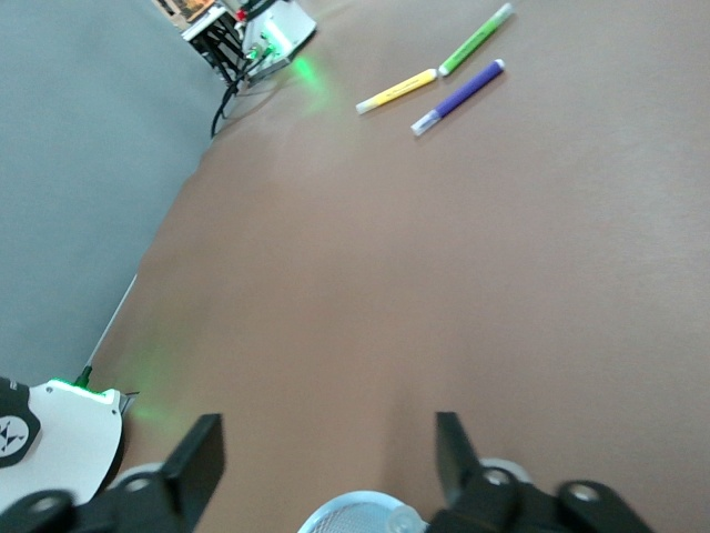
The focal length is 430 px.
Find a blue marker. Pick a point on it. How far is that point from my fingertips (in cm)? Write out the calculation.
Where the fingertips would meet: at (329, 424), depth ≈ 16.4 cm
Blue marker: at (494, 69), depth ≈ 51.6 cm
Ahead = object depth - fingertip depth = 51.6 - 16.4 = 35.2 cm
Right of the fingertips ≈ 17.6 cm
Down from the fingertips ≈ -30.0 cm
Distance = sqrt(ahead^2 + right^2 + down^2) = sqrt(35.2^2 + 17.6^2 + (-30.0)^2) = 49.5 cm
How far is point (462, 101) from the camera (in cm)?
52.8
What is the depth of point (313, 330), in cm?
44.2
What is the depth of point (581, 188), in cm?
35.6
